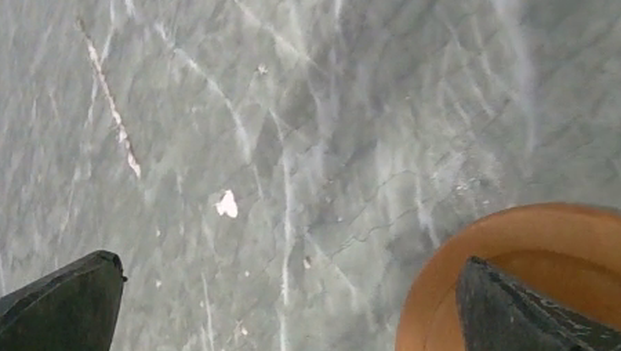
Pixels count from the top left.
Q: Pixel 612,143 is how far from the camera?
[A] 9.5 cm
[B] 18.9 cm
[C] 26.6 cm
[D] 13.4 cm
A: D
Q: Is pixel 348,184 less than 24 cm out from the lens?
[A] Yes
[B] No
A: A
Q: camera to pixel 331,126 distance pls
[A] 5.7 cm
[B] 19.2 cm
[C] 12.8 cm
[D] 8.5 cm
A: B
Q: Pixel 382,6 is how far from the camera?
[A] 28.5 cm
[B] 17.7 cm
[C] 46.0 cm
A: B
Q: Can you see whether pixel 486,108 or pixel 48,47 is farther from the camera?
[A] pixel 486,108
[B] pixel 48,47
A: B
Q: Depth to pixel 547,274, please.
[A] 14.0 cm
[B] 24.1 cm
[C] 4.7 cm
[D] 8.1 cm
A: A
